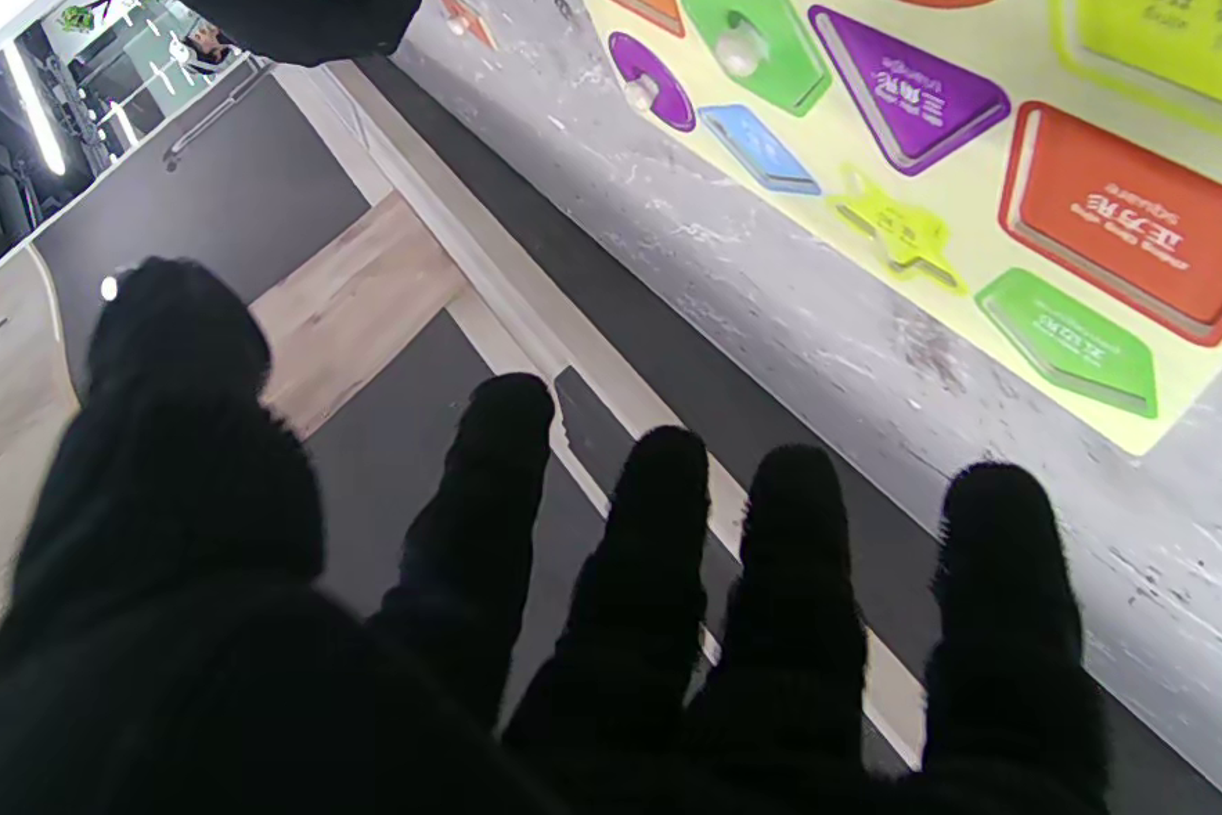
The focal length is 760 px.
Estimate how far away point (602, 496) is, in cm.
61.3
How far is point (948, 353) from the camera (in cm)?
24.5
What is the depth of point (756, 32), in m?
0.201
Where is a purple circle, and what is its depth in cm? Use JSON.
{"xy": [634, 61], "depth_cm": 27.4}
